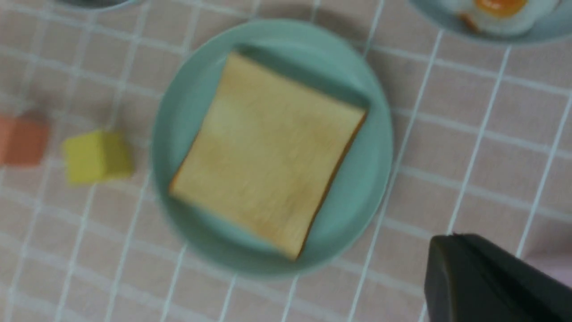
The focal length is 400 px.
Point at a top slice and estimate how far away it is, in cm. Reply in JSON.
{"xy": [255, 175], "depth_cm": 30.7}
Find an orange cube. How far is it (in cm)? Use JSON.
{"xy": [24, 132], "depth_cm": 34.3}
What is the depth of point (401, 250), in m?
0.304
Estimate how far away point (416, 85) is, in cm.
30.7
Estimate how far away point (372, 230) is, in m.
0.309
